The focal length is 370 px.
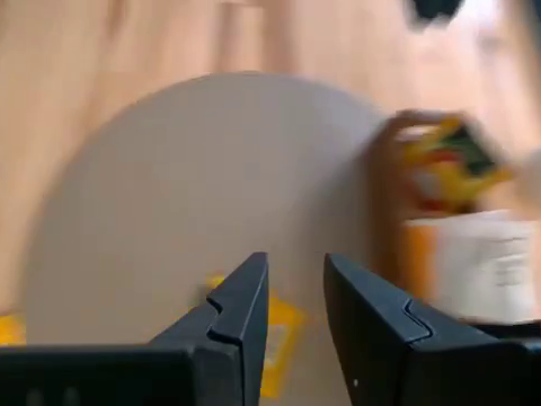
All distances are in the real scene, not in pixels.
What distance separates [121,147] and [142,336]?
14.9cm

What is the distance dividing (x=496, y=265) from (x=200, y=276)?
20.0cm

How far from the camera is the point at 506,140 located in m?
0.394

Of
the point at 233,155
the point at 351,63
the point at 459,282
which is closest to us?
the point at 459,282

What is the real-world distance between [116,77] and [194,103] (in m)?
0.071

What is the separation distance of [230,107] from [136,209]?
124 mm

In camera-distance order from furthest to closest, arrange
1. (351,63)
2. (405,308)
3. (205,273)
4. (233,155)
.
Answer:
1. (351,63)
2. (233,155)
3. (205,273)
4. (405,308)

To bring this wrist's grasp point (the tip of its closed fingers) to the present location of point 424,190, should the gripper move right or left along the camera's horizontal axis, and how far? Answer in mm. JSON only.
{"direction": "right", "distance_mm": 113}

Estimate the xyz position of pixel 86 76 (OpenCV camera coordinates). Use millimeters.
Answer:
(-159, -110, 310)

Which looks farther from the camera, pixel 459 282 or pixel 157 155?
pixel 157 155

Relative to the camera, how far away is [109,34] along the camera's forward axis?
0.330 metres

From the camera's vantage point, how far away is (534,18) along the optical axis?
475 millimetres

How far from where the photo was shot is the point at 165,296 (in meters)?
0.261

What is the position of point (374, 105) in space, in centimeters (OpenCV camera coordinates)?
(10.5, -9.9, 36.9)

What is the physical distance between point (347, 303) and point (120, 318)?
214 mm

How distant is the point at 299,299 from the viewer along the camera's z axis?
11.08 inches

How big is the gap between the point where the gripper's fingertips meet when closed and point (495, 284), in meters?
0.178

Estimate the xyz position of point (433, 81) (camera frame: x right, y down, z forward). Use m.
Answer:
(0.179, -0.133, 0.401)

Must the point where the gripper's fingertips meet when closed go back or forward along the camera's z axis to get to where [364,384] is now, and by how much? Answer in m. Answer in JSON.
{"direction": "back", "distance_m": 0.034}

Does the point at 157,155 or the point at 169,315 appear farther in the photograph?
the point at 157,155

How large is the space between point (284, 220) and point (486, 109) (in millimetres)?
275

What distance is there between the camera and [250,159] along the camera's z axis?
0.316m

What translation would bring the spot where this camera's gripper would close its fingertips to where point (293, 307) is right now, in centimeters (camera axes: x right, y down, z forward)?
(0.8, 6.1, 16.9)

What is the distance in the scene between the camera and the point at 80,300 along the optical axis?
248 millimetres

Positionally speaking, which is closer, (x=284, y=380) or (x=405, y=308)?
(x=405, y=308)

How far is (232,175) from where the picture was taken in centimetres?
30.7

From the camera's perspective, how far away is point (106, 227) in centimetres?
26.9
